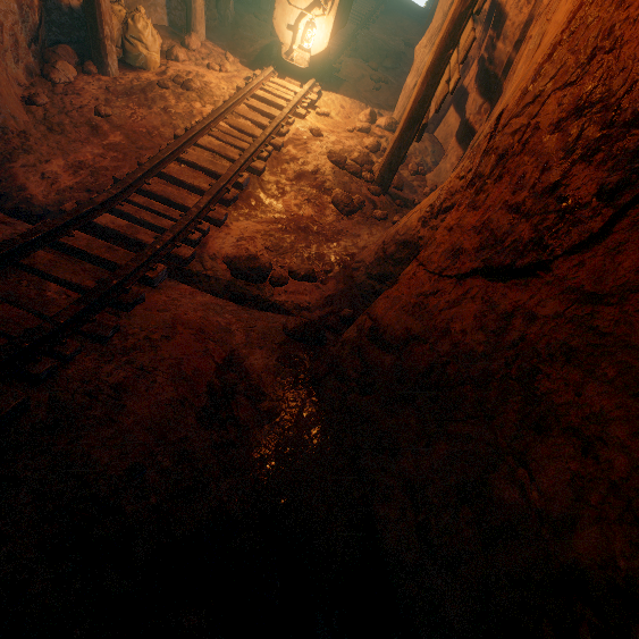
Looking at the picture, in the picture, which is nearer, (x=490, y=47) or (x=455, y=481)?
(x=455, y=481)

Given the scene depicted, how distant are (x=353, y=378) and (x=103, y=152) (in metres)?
3.94

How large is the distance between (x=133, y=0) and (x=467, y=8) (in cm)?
567

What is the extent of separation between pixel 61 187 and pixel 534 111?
4.04 m

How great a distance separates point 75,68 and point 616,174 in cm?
651

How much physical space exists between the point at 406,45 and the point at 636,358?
12920mm

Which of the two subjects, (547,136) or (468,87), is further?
(468,87)

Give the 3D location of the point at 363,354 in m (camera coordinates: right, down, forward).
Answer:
(0.27, 0.22, 2.25)

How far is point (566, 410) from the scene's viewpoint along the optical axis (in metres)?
1.22

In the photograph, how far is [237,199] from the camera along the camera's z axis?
14.1 ft

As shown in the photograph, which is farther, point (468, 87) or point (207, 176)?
point (468, 87)

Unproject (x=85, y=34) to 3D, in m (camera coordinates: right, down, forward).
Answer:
(-3.26, -3.97, 5.12)

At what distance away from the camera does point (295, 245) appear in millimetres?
4097

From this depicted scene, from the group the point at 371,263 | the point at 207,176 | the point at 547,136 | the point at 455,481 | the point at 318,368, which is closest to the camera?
the point at 455,481

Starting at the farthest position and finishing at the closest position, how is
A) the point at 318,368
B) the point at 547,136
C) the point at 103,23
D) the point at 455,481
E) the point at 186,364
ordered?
the point at 103,23
the point at 318,368
the point at 186,364
the point at 547,136
the point at 455,481

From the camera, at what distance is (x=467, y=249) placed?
6.54 ft

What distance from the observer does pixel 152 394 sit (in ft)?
7.00

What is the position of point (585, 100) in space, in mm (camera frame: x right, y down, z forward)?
(1101, -909, 1512)

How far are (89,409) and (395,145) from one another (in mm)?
4515

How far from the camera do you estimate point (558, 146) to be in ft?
5.16

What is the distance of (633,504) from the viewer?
93cm

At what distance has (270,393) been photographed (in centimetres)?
246

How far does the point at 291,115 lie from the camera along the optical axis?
229 inches
